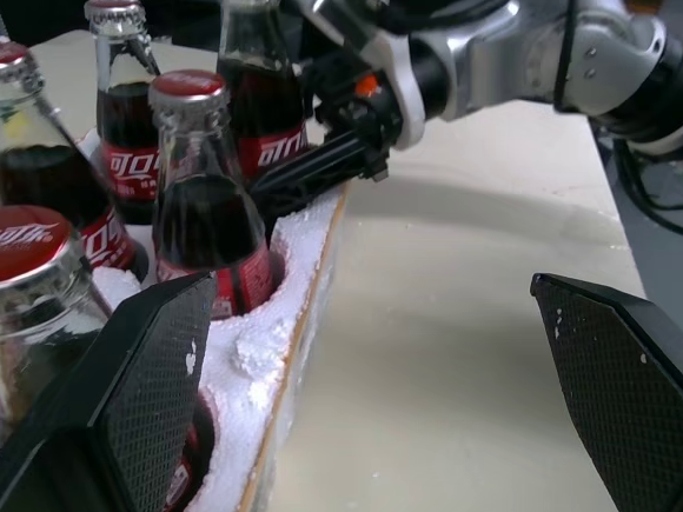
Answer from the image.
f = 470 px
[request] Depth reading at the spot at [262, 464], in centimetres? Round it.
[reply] about 15 centimeters
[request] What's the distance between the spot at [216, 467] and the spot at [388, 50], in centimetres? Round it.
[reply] about 21 centimeters
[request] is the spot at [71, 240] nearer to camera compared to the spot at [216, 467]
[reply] yes
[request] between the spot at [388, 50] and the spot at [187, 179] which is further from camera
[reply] the spot at [388, 50]
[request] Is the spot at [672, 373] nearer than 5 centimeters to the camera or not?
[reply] no
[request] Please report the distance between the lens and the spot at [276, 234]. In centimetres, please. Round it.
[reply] about 24 centimeters
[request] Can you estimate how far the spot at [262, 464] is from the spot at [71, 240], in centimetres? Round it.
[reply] about 9 centimeters
